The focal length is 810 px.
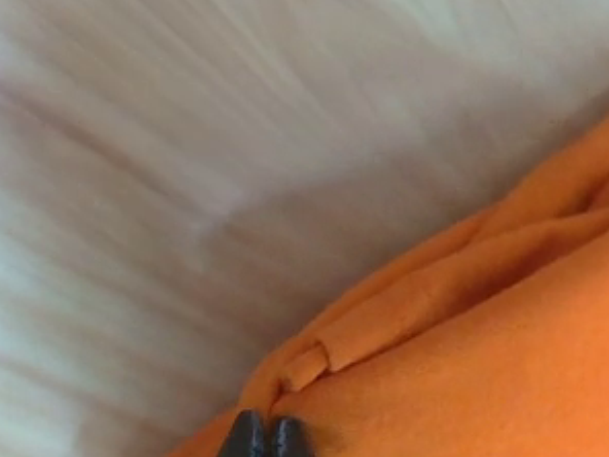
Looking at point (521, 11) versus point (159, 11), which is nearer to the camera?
point (159, 11)

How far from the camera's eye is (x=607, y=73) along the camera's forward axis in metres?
0.18

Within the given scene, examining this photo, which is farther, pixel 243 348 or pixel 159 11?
pixel 243 348

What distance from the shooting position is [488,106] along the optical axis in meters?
0.17

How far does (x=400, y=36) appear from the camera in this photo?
0.527ft

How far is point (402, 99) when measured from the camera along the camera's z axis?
16.4 centimetres

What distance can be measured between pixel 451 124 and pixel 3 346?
0.10 m

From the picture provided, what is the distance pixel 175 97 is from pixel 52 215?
0.03m

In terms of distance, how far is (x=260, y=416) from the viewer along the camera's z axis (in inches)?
5.76

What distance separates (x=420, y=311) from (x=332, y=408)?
0.03m

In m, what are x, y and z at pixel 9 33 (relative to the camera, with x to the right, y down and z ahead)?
(-0.051, -0.033, 0.140)

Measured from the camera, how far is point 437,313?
0.16 metres

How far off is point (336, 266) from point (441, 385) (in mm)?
33

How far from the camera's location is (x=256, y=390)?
0.15 meters

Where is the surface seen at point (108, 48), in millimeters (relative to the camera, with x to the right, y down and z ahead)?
(-35, -31, 145)

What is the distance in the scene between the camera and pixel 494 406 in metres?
0.16

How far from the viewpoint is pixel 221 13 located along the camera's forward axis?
150mm

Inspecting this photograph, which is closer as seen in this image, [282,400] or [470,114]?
[282,400]

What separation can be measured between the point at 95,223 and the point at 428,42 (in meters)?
0.07

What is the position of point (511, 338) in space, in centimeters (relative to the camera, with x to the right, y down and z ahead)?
(4.1, 2.2, 15.9)

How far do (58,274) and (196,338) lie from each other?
0.101 feet
